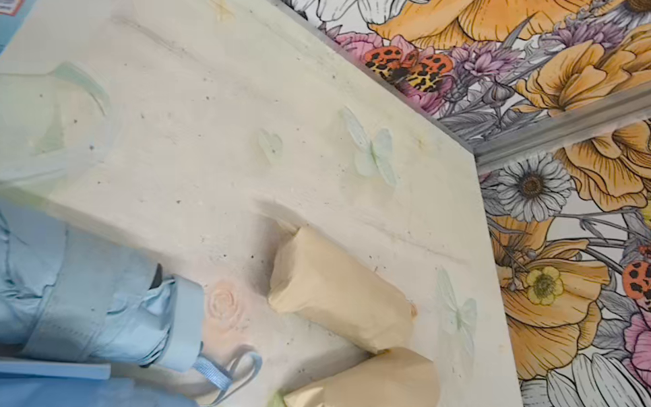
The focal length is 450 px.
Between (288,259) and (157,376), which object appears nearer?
(157,376)

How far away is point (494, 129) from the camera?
0.88 meters

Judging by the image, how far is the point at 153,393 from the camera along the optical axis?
250mm

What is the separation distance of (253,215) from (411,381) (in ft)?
0.66

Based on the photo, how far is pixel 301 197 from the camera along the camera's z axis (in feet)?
1.48

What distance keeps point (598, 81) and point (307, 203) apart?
57.3cm

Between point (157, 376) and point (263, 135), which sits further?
point (263, 135)

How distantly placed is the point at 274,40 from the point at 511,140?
57.1 centimetres

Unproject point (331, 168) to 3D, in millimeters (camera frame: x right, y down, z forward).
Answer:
(3, -36, 503)

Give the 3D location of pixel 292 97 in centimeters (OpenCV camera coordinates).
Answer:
(-3.9, -10.7, 48.5)

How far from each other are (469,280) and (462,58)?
30.5 cm

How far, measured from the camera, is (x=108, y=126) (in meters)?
0.30

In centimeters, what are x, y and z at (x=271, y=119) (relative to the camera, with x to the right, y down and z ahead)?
(-5.7, -7.8, 44.7)

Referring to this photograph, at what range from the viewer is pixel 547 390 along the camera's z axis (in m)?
0.79

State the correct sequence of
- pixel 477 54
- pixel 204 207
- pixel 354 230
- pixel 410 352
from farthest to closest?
pixel 477 54
pixel 354 230
pixel 410 352
pixel 204 207

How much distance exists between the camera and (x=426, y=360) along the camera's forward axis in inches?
18.23

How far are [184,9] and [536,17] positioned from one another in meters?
0.47

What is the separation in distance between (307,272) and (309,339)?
0.07 metres

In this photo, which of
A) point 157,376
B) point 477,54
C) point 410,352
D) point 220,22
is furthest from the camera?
point 477,54

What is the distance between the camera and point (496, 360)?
0.69 m

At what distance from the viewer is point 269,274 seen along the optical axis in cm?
38.7

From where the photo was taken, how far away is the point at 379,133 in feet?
2.02
